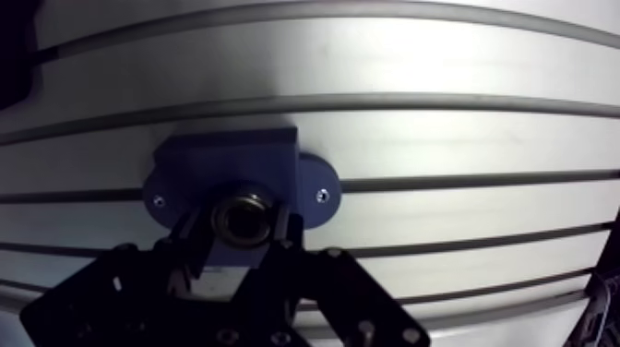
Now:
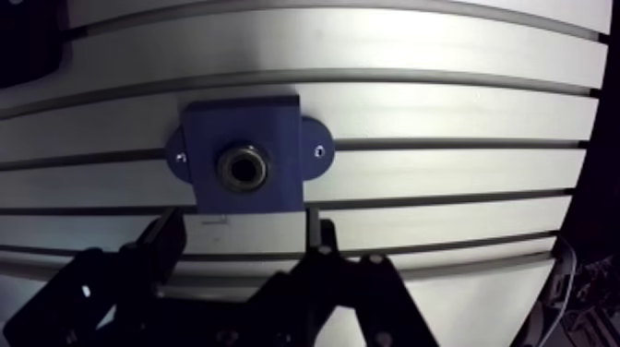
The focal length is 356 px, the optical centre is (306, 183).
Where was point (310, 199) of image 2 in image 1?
[312, 248]
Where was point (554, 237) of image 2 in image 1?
[589, 275]
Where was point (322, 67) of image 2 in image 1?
[327, 93]
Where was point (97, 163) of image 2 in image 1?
[76, 201]
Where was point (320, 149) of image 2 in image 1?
[323, 192]
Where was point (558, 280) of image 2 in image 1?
[590, 319]
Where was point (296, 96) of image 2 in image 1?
[294, 129]
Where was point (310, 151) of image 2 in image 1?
[311, 196]
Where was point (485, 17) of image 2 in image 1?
[523, 27]
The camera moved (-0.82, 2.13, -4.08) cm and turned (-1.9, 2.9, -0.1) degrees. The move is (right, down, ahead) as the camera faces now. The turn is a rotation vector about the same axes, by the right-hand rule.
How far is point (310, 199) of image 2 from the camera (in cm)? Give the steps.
In image 1: (312, 248)
Lens distortion: small
Corrected for the turn = (312, 248) rotated by (1.9, -2.9, 0.1) degrees = (294, 236)
Parallax in y = 236 - 199 = 37 px
Pixels from centre = 236 - 183 = 53 px
Depth = (focal length * move down - pixels from centre * move ahead) / parallax = (356 * 2.13 - 53 * (-4.08)) / 37 = (758.28 - (-216.24)) / 37 = 974.52 / 37 = 26.3 cm
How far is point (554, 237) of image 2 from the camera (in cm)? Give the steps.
In image 1: (589, 275)
Lens distortion: too large to triangulate
Depth ~ 30.1 cm
